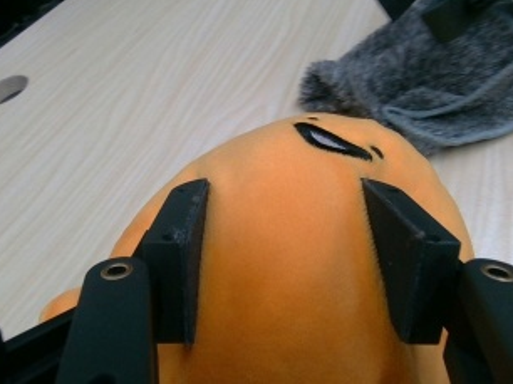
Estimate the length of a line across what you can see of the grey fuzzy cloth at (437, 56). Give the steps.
Physical size ≈ 9.4 cm
Edge pixels: (409, 11), (487, 138)
Size in the image = √((487 - 409)² + (138 - 11)²) = 149 px
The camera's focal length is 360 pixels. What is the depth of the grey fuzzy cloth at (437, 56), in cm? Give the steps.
Distance = focal length × physical size / size in the image = 360 × 9.4 / 149 = 22.7 cm
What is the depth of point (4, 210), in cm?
26.9
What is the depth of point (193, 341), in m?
0.081
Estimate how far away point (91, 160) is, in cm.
28.6
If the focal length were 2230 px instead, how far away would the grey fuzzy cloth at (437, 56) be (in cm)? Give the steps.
Distance = focal length × physical size / size in the image = 2230 × 9.4 / 149 = 140.7 cm
